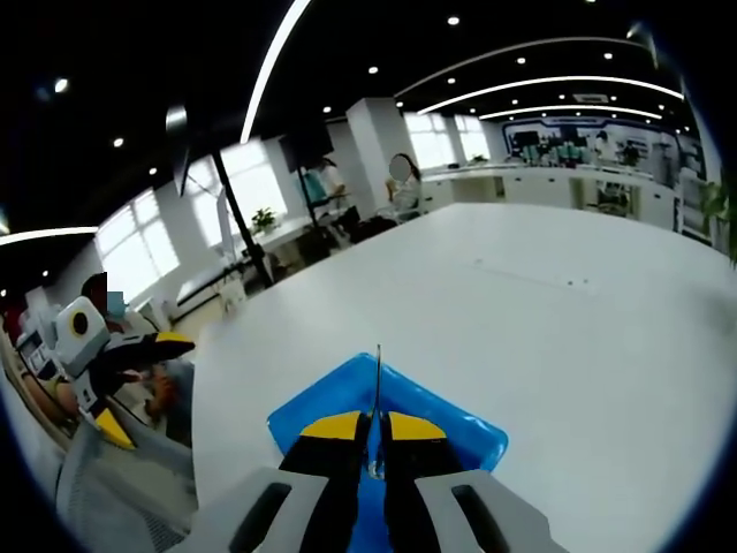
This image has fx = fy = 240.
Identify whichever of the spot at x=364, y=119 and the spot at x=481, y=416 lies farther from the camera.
spot at x=364, y=119
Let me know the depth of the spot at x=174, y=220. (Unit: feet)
9.6
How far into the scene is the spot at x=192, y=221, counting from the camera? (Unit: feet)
10.3
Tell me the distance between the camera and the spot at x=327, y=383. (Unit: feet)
0.7
